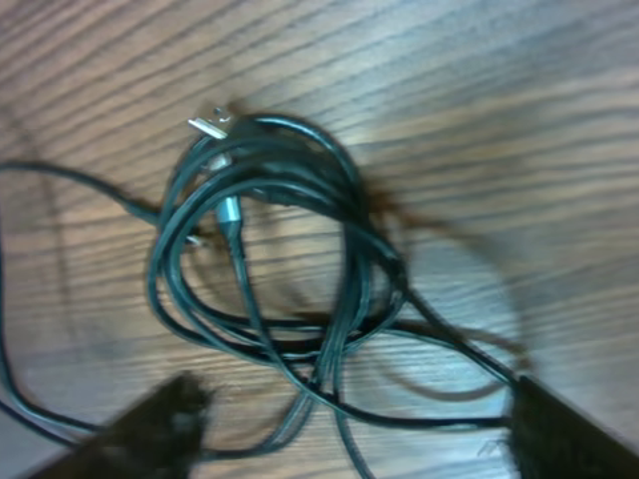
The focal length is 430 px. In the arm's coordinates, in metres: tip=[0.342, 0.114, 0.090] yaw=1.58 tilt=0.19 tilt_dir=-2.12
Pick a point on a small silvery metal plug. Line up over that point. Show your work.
Small silvery metal plug: at (213, 124)
Where the gripper would land: (400, 253)
Error right in the picture: about -0.080 m
Error up in the picture: about 0.051 m
Picture right, in the arm's axes = (cos(yaw), sin(yaw)) = (cos(1.58), sin(1.58)) = (-0.009, 1.000)
Picture up, in the arm's axes = (-sin(yaw), cos(yaw)) = (-1.000, -0.009)
Move = error right * picture right + error up * picture up = -0.080 * (-0.009, 1.000) + 0.051 * (-1.000, -0.009) = (-0.050, -0.080) m
Target = tip + move = (0.342, 0.114) + (-0.050, -0.080) = (0.292, 0.034) m
Length of the move = sqrt((-0.050)^2 + (-0.080)^2) = 0.094 m
Lined up already (within 0.02 m)? 0.094 >= 0.02, so no
